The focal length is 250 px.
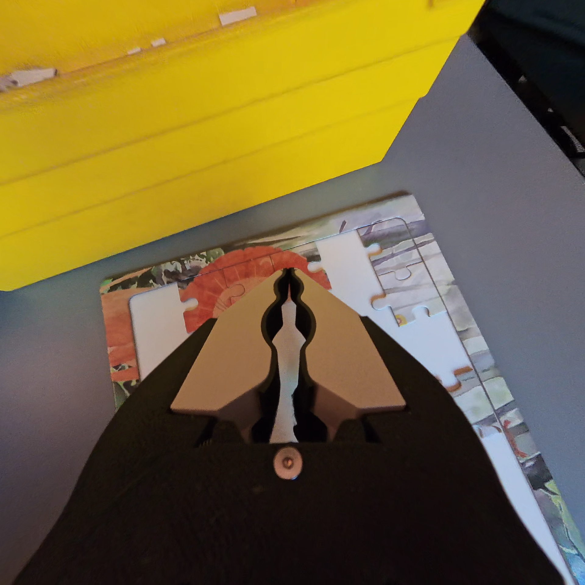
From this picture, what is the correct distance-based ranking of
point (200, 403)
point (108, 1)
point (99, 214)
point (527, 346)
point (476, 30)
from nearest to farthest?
point (200, 403) < point (99, 214) < point (527, 346) < point (108, 1) < point (476, 30)

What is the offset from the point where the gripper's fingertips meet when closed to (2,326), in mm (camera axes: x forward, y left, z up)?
(0, 180, -34)

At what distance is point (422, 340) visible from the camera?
147mm

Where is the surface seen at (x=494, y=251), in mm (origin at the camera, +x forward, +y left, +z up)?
(159, -131, 27)

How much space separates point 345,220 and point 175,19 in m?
0.225

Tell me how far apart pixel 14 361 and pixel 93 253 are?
0.265 ft

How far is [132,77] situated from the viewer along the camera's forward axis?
0.072 meters

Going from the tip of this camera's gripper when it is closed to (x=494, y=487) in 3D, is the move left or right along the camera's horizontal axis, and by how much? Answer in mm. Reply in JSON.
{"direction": "right", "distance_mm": 43}

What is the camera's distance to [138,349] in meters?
0.149

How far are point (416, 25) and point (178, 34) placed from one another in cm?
21.9

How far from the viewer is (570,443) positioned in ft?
0.433

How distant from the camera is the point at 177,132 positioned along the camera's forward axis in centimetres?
9.4

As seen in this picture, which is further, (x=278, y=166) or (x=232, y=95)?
(x=278, y=166)

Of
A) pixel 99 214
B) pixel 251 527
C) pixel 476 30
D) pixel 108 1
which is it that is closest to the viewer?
pixel 251 527

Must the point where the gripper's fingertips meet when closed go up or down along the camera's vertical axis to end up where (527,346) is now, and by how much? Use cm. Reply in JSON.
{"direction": "down", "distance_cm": 4.5}

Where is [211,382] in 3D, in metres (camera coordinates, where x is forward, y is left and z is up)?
(0.071, 0.024, -0.026)

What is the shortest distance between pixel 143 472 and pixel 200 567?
2.3 cm

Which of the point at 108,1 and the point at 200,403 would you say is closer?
the point at 200,403

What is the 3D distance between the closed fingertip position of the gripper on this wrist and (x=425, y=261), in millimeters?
88

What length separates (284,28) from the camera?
0.075 meters

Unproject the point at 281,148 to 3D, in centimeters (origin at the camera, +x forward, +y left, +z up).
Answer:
(12.4, 0.5, 7.3)

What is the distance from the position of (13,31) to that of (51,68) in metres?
0.023

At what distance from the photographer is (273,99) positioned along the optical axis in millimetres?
96

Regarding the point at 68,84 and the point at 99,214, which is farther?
the point at 99,214

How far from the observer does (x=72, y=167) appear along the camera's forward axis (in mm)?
92

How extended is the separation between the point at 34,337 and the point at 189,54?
0.180 meters

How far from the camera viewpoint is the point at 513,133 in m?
0.180
